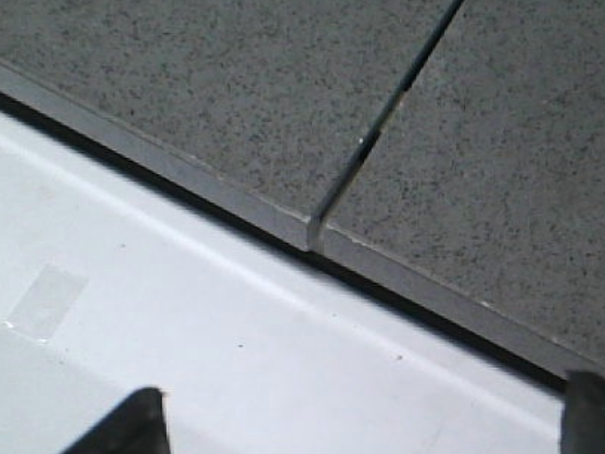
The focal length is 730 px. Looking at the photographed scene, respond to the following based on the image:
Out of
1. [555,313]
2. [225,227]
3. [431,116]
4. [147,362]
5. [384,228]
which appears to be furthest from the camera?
[225,227]

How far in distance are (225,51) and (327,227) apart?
0.449 ft

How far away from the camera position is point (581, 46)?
45.6cm

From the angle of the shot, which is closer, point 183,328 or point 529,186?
point 529,186

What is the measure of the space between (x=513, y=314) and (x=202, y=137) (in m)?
0.204

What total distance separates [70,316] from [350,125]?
0.708 feet

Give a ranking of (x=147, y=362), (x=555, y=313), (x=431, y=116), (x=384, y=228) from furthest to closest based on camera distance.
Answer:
(x=147, y=362), (x=431, y=116), (x=384, y=228), (x=555, y=313)

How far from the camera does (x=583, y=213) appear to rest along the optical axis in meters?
0.403

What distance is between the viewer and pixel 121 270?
49.7 cm

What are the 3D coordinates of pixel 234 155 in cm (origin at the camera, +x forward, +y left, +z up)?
(42.7, 3.9, 4.1)

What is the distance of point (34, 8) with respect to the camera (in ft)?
1.567

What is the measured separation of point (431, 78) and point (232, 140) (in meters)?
0.129

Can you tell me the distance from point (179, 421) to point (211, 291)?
3.43 inches

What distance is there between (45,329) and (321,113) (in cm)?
22.1

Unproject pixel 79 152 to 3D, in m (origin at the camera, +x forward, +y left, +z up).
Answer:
(0.543, 0.159, 0.053)

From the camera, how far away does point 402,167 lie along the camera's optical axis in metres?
0.421

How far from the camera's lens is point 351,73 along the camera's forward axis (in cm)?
45.3

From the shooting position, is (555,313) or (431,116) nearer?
(555,313)

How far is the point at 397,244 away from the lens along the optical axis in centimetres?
39.8

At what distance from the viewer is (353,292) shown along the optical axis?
48.8cm

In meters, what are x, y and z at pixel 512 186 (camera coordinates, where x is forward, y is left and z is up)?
(0.412, -0.121, 0.023)

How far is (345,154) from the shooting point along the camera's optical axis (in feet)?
1.398

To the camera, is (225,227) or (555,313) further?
(225,227)
